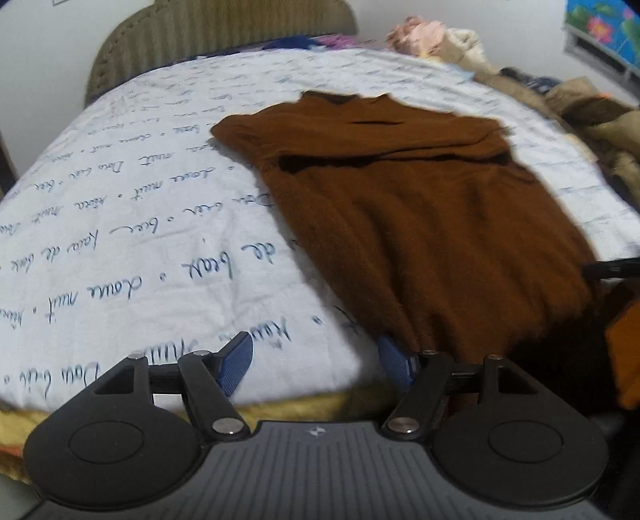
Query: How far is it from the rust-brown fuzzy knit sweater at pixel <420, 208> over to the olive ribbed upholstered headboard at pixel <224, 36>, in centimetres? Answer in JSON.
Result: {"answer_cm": 150.1}
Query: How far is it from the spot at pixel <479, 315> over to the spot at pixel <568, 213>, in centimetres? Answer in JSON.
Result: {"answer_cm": 26.0}
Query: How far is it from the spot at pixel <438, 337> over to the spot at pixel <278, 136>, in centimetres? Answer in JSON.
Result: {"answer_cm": 25.8}
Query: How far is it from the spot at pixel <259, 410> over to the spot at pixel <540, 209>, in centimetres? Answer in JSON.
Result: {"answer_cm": 33.7}
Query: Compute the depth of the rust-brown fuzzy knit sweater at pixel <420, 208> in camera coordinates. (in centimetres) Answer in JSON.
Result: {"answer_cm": 24.7}
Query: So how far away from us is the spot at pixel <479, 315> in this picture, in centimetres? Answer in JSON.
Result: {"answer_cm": 17.0}
